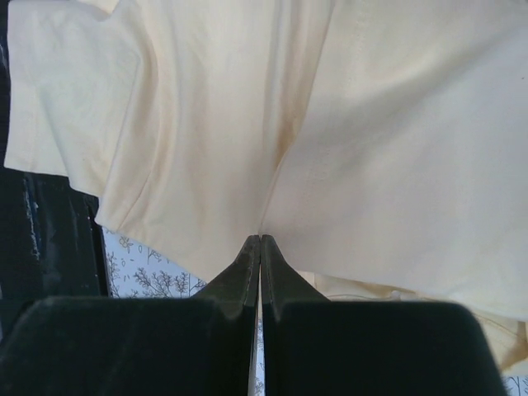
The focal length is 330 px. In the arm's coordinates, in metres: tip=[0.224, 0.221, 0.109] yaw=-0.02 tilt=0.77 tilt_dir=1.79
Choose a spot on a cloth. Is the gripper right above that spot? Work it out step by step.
Cloth: pixel (352, 129)
Where the gripper would land: (287, 215)
Offset right in the image ≈ 0.041 m
Offset up in the image ≈ 0.057 m
Image right, in the arm's axes = (cos(yaw), sin(yaw)) = (cos(-0.02), sin(-0.02)) = (1.000, -0.020)
Image up, in the arm's axes = (-sin(yaw), cos(yaw)) = (0.020, 1.000)
Move = offset right × image right + offset up × image up = 0.041 × (1.000, -0.020) + 0.057 × (0.020, 1.000) = (0.042, 0.056) m
Target = tip + move = (0.224, 0.221) + (0.042, 0.056) = (0.266, 0.277) m
Distance to move = √(0.042² + 0.056²) = 0.070 m
Lined up (within 0.02 m)? 0.070 ≥ 0.02, so no
